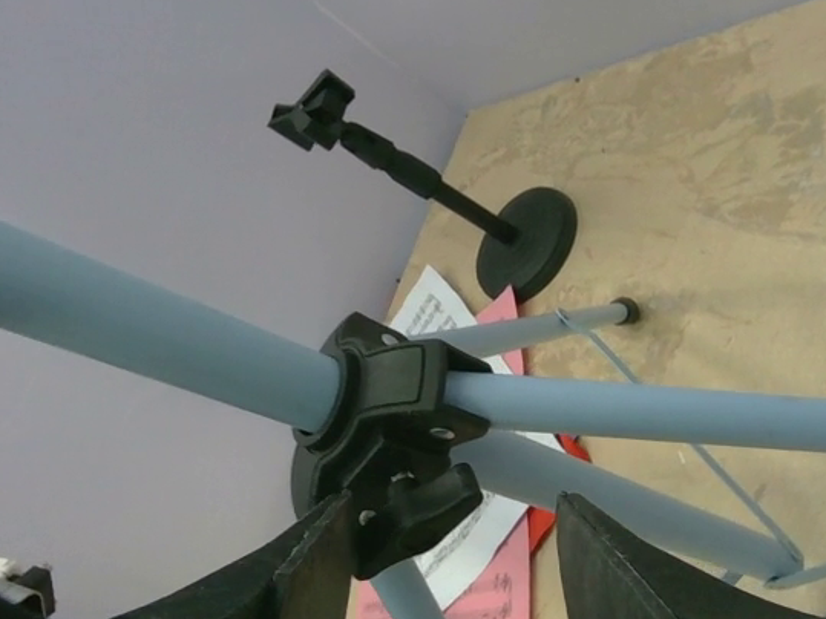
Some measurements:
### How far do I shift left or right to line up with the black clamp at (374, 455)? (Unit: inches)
left 0.7 inches

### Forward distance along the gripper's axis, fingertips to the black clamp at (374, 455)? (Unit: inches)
0.5 inches

